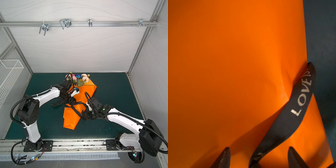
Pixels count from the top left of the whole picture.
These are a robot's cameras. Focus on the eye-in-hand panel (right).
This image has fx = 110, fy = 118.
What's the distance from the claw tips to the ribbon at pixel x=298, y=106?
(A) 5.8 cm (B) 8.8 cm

A

